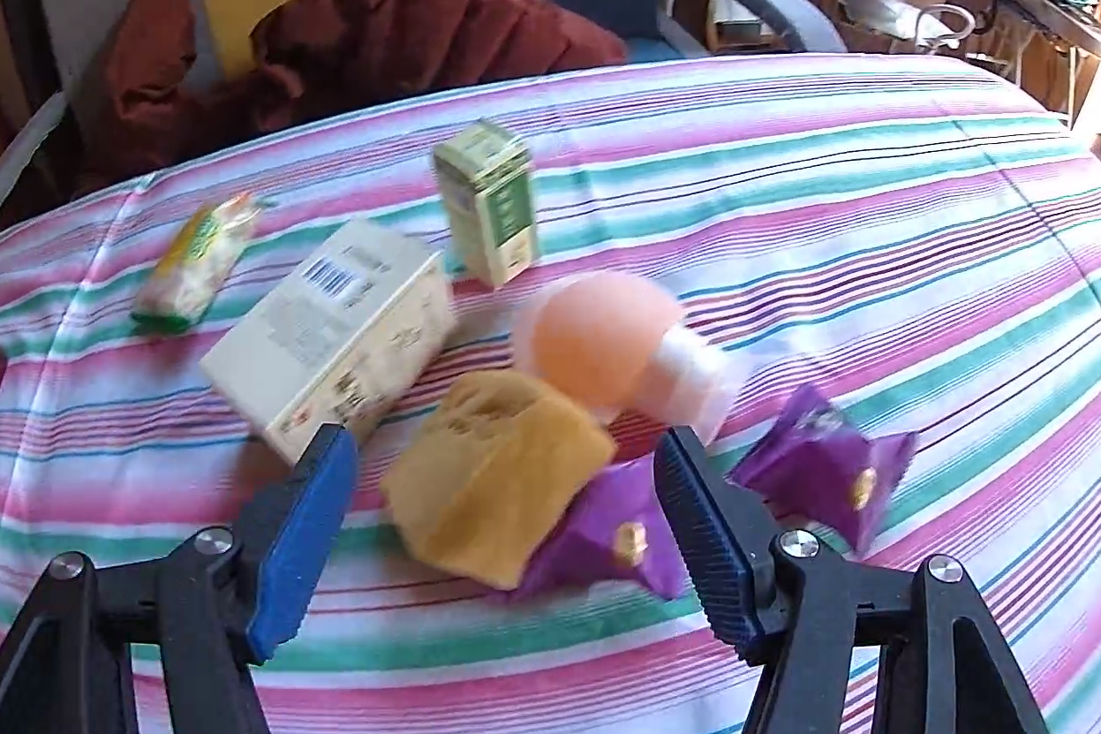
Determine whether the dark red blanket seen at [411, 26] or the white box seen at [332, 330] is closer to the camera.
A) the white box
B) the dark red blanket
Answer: A)
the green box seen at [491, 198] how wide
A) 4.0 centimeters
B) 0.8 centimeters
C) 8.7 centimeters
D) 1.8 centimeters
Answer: A)
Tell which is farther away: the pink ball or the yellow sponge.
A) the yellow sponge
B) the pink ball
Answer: B)
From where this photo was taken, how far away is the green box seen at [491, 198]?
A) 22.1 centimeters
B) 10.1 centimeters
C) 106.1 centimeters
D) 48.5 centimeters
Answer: A)
